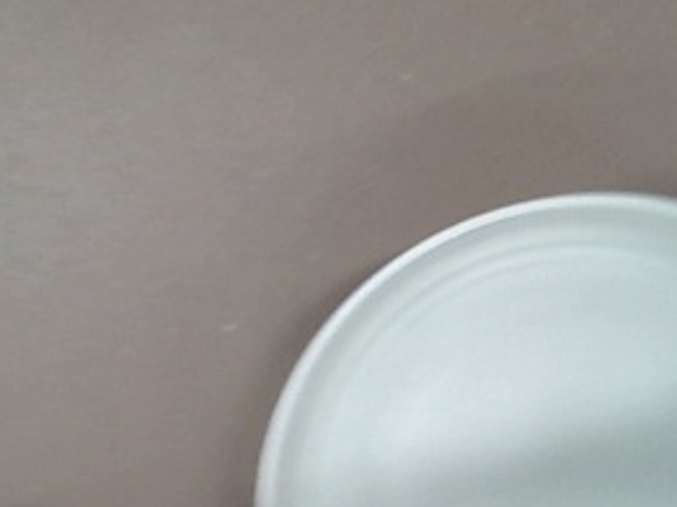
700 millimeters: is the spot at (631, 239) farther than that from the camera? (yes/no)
no
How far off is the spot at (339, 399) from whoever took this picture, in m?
0.317 meters
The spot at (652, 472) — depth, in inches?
12.6 inches
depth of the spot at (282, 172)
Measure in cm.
32.9 centimeters
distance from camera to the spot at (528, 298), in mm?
316 millimeters
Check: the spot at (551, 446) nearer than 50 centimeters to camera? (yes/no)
yes
